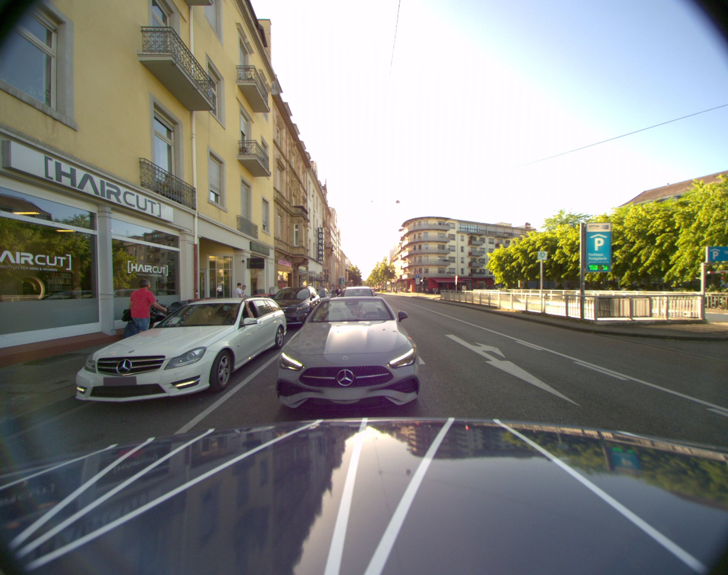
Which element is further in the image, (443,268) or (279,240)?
(443,268)

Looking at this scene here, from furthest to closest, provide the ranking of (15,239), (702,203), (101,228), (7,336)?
1. (702,203)
2. (15,239)
3. (101,228)
4. (7,336)

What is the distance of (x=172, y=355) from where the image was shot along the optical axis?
3.63 meters

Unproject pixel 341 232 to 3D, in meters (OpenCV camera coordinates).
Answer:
(-7.30, -17.86, 79.72)

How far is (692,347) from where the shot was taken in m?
6.98

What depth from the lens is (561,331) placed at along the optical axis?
988 cm

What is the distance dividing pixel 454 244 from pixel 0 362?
219ft

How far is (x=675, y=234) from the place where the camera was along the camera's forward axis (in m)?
16.2

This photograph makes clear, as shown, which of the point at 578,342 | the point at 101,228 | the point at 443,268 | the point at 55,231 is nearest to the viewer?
the point at 55,231

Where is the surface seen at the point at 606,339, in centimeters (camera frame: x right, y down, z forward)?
(780, 158, 828)

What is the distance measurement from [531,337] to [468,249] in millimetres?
61888

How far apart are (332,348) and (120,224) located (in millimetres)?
8104

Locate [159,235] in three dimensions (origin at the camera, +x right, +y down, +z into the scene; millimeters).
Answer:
(-6968, -1847, 8645)

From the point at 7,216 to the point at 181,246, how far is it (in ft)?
14.9

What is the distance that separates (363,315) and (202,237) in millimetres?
8611

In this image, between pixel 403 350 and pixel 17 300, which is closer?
pixel 403 350

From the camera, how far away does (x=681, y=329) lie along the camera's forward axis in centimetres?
893

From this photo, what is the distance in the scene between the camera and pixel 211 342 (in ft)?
13.7

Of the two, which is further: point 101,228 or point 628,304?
point 628,304

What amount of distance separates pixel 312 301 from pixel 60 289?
31.1ft

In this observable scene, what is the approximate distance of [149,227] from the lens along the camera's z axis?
327 inches

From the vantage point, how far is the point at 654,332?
8493 millimetres

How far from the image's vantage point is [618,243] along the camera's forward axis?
62.6ft
